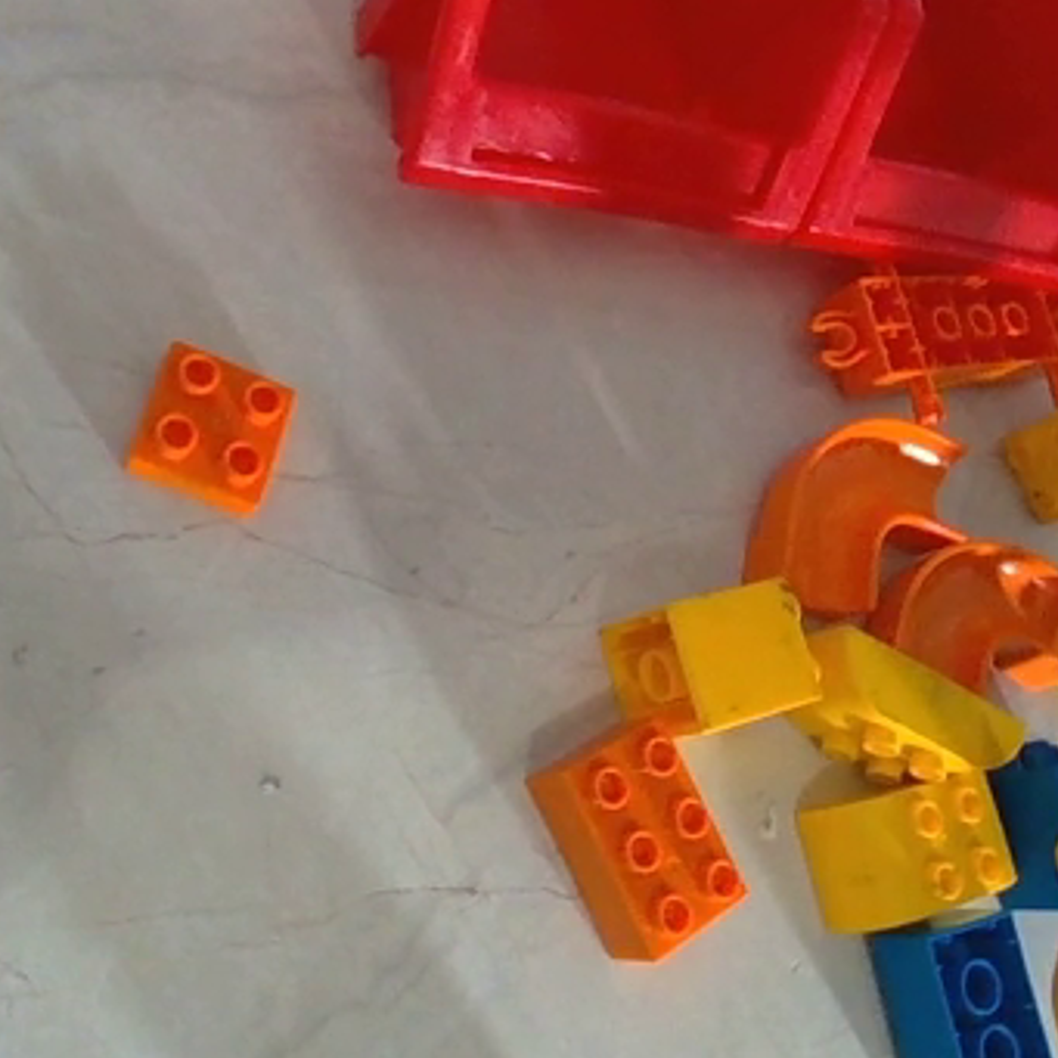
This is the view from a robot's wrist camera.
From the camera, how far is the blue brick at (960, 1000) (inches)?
Depth: 11.9 in.
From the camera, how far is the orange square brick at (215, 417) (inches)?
Depth: 11.0 in.
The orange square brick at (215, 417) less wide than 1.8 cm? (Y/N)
N
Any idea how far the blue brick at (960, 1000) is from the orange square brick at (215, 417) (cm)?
The distance is about 23.3 cm.
